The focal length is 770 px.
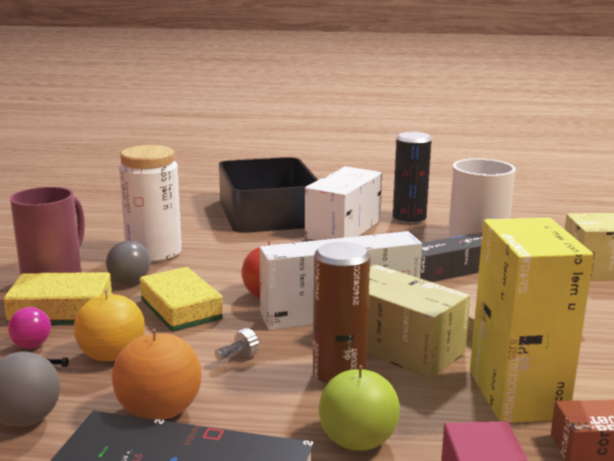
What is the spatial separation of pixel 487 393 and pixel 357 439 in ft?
0.529

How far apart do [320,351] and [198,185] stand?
2.245 feet

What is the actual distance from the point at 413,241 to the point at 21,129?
3.930 feet

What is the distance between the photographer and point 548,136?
172.6 cm

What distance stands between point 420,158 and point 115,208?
49.1cm

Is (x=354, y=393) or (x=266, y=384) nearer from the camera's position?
(x=354, y=393)

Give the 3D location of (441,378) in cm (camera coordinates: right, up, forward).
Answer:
(13.3, -14.7, 76.2)

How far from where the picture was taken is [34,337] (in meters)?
0.793

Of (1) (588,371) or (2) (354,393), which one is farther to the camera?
(1) (588,371)

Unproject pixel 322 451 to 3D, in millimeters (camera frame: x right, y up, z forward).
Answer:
(13, -187, 651)

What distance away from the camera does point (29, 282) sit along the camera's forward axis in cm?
88.4

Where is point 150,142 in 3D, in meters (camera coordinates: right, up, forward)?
(-0.336, 0.188, 1.650)

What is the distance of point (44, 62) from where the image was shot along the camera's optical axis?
2.717 meters

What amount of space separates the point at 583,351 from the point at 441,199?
0.519m

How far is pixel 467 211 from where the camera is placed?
106.8cm

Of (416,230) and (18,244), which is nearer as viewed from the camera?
(18,244)

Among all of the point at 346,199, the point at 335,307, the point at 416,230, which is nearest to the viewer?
the point at 335,307

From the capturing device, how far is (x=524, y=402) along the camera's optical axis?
2.249 ft

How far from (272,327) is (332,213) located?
0.275 m

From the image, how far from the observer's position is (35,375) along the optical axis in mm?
660

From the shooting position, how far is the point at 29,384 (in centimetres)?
65.3

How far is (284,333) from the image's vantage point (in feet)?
2.781

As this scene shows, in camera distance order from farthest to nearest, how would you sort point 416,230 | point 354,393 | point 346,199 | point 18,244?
point 416,230, point 346,199, point 18,244, point 354,393
